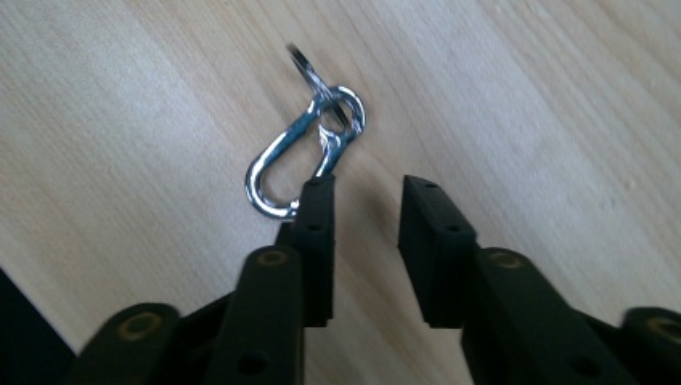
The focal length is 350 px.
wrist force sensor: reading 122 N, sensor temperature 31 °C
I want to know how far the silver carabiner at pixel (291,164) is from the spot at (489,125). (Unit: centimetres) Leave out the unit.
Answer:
6.7
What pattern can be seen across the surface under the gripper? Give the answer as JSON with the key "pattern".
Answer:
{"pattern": "wood grain"}
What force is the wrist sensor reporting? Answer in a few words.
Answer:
122 N
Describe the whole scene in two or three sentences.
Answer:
A shiny silver carabiner lies on a light wooden surface. Two black gripper fingers reach in from the bottom of the view, with the left fingertip overlapping the lower end of the carabiner.
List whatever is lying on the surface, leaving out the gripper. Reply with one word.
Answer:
Carabiner
